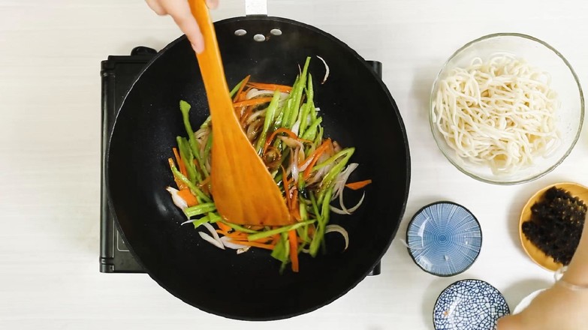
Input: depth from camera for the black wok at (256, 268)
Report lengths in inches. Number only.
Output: 29.4
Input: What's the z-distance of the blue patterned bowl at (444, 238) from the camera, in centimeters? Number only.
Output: 74.4
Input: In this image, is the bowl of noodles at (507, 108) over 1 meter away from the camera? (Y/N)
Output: N
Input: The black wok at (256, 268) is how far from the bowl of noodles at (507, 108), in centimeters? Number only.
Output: 33.2
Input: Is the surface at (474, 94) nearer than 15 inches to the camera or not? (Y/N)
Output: N
